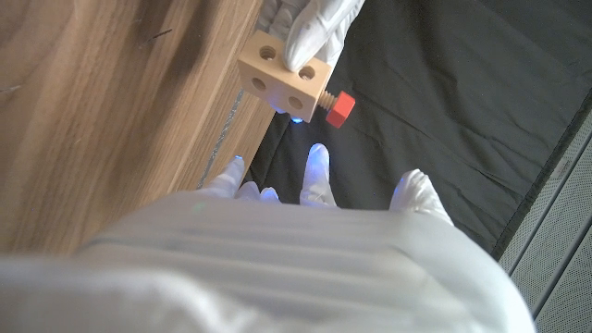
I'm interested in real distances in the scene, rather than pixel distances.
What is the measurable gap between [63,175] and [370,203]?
0.650 metres

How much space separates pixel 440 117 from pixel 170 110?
2.340 ft

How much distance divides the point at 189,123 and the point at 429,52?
0.701 meters

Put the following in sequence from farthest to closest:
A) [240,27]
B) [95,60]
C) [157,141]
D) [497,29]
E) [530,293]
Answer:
[530,293], [497,29], [240,27], [157,141], [95,60]

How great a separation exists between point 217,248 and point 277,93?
0.401 ft

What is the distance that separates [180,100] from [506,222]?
0.916m

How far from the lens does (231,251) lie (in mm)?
62

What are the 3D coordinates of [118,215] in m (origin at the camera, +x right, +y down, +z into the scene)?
(-0.218, 0.046, 0.247)

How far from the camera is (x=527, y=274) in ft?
3.666

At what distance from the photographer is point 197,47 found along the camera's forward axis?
239mm

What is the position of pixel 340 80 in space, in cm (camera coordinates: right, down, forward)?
(12.8, -27.1, 64.3)

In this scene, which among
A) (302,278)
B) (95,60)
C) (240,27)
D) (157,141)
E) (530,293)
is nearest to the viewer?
(302,278)

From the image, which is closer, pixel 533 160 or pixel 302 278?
pixel 302 278

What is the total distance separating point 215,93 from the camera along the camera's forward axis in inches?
12.24

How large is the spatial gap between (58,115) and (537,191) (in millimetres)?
1030

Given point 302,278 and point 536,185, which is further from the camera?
point 536,185

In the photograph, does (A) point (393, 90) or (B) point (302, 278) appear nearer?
(B) point (302, 278)

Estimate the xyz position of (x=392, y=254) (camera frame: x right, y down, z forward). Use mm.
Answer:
(27, 22, 61)

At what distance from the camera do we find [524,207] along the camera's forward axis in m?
0.639

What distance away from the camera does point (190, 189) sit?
1.236ft

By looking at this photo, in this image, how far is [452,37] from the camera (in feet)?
2.032

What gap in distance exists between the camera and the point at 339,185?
2.154ft

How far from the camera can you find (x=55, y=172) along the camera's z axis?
166mm
